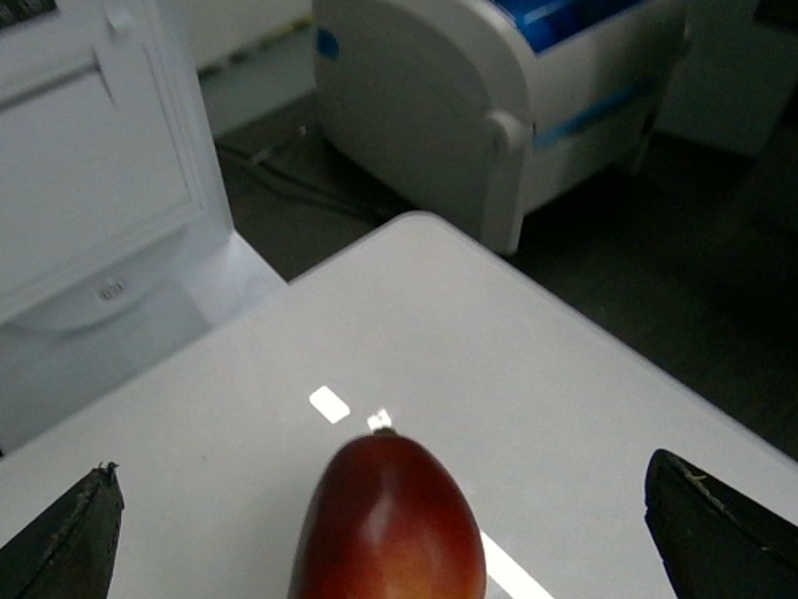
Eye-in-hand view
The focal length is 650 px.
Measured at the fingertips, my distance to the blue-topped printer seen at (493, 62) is 13 in.
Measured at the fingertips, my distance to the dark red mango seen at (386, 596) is 4 in.
